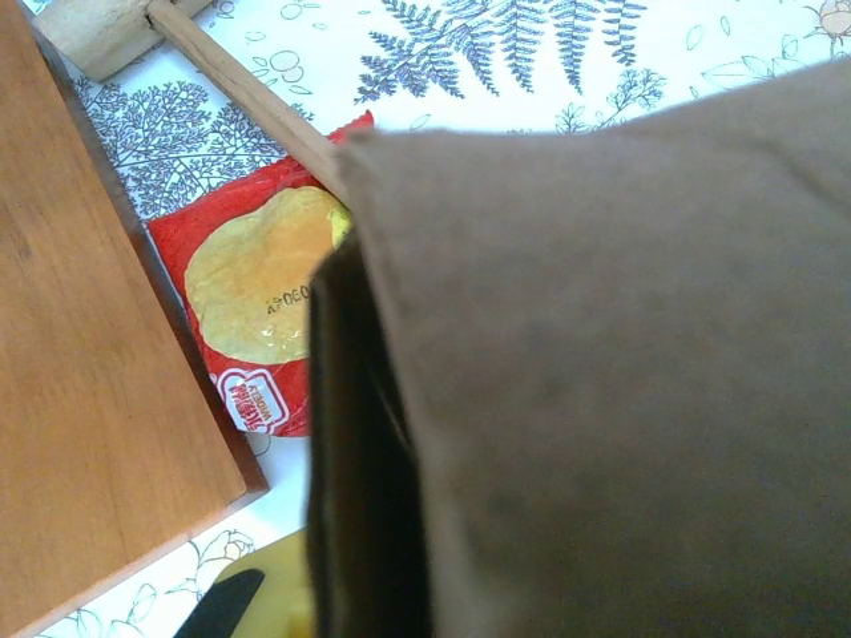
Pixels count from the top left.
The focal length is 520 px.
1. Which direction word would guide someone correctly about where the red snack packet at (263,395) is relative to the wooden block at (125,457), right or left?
Right
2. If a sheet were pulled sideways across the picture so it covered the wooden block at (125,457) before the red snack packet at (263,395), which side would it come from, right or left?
Left
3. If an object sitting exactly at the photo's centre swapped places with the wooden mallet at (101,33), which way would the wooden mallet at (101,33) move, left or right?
Right
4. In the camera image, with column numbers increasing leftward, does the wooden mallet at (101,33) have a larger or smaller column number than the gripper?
Larger
